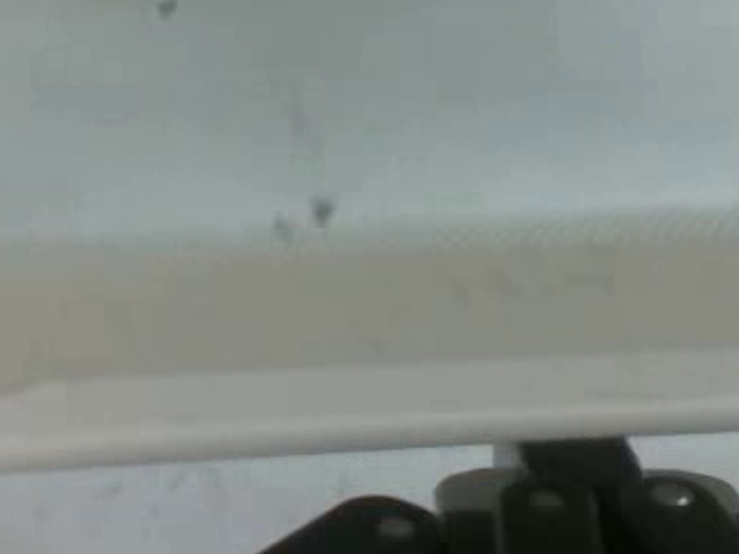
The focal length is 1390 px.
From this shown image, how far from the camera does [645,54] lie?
0.382 metres

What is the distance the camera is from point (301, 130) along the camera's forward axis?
374mm

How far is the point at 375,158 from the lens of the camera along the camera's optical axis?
37.4cm

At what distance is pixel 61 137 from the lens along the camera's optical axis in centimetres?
36.7

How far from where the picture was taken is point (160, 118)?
371 millimetres

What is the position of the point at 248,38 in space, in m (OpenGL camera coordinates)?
(-0.033, 0.065, -0.375)

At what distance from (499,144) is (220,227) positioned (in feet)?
0.258

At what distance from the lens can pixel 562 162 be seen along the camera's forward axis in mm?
378

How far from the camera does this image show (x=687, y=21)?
384 millimetres

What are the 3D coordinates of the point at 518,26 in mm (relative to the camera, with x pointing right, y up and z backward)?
(41, 69, -381)

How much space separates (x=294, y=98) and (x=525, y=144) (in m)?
0.064

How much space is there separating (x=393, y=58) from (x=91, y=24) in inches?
3.25

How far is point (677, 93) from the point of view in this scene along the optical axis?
1.251 feet

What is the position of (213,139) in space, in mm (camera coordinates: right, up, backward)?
(-42, 37, -372)

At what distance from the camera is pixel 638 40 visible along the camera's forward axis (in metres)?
0.383
